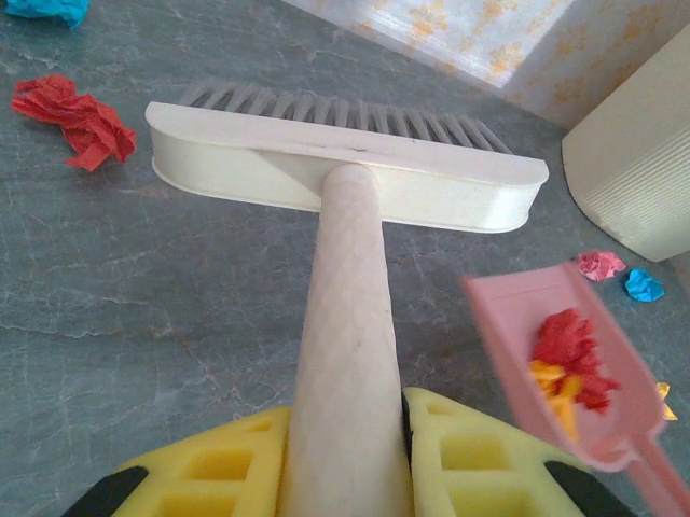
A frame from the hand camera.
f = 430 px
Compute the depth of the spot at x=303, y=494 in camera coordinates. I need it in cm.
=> Roughly 6.6 centimeters.
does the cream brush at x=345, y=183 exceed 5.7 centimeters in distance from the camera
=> yes
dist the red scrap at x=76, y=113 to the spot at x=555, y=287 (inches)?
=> I get 13.9 inches.
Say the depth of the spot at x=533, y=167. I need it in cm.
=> 16.2 centimeters, roughly.
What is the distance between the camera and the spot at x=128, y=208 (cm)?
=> It's roughly 27.8 centimeters from the lens.
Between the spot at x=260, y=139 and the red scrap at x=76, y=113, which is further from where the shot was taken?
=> The red scrap at x=76, y=113 lies farther out.
